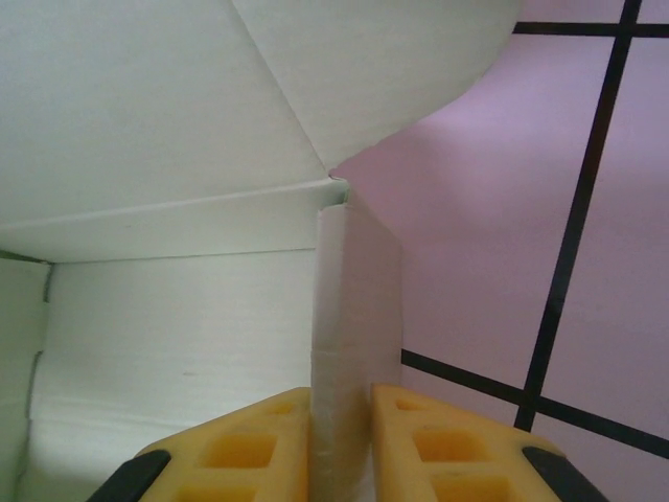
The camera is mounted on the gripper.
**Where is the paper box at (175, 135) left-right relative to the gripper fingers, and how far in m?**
Left by 0.034 m

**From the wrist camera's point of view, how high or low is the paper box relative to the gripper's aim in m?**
Up by 0.057 m

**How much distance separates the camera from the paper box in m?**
About 0.082 m

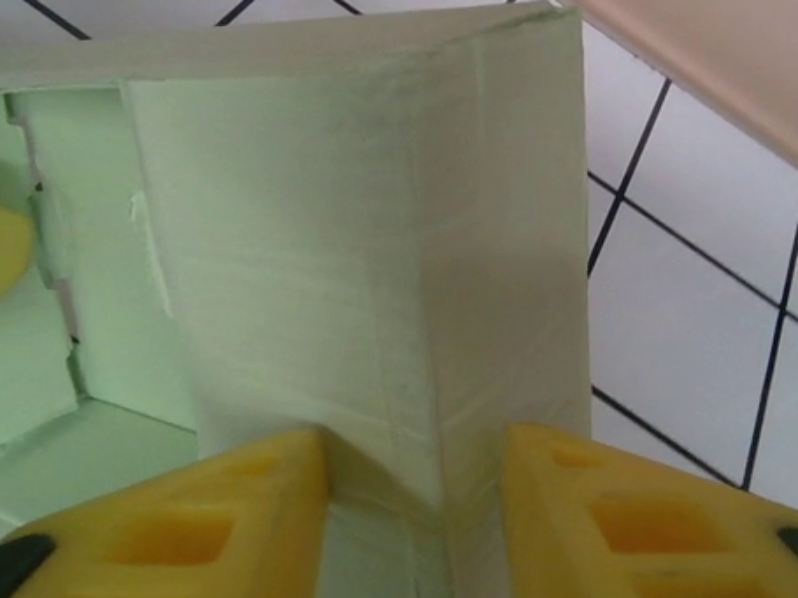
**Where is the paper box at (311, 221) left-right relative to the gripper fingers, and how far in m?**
Left by 0.012 m

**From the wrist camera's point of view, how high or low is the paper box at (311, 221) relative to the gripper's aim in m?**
Up by 0.033 m

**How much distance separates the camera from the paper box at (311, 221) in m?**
About 0.084 m

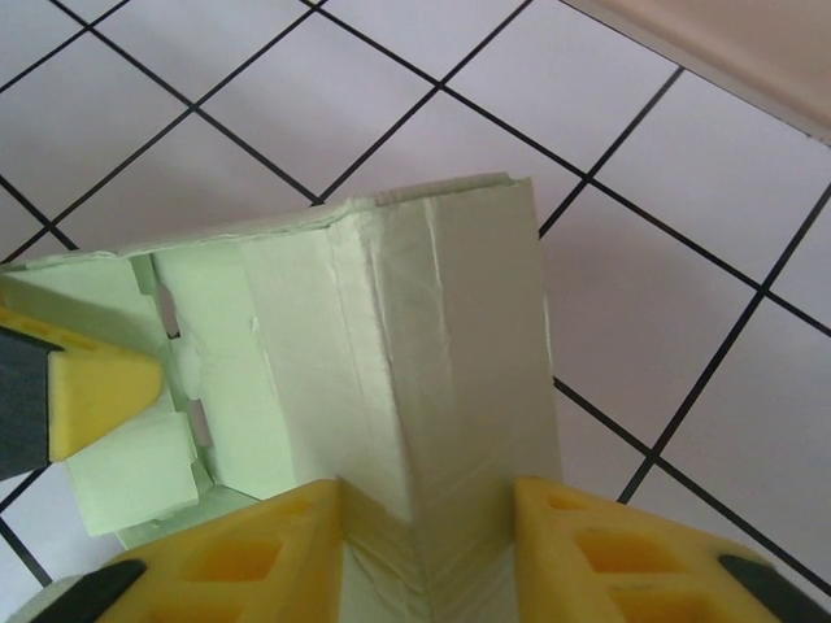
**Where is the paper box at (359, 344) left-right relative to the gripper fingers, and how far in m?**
Left by 0.011 m

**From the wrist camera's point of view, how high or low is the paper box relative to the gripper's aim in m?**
Up by 0.034 m

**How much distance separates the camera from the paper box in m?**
About 0.078 m

